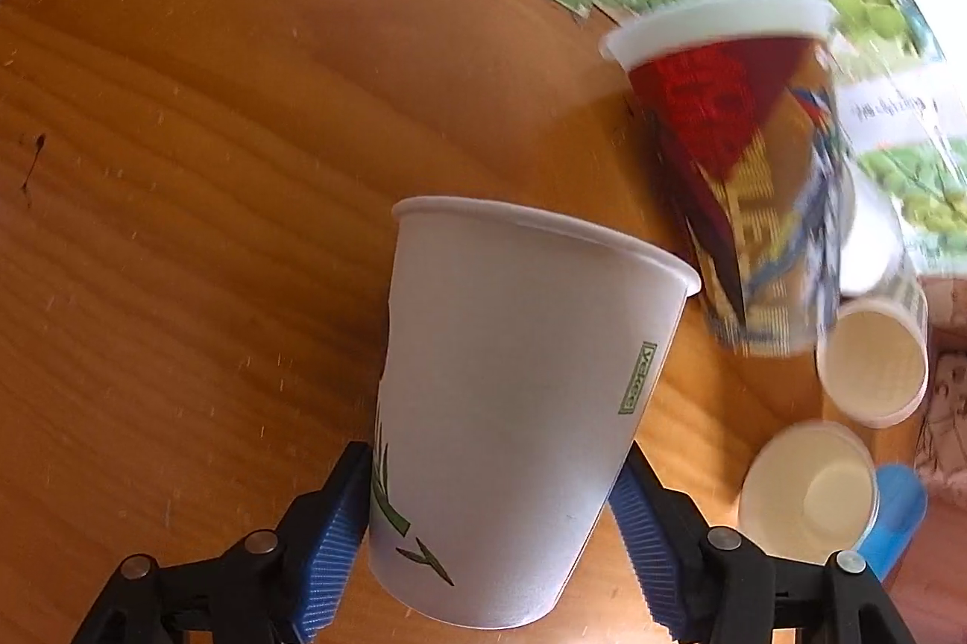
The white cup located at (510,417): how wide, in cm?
5.3
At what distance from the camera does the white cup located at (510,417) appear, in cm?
7.7
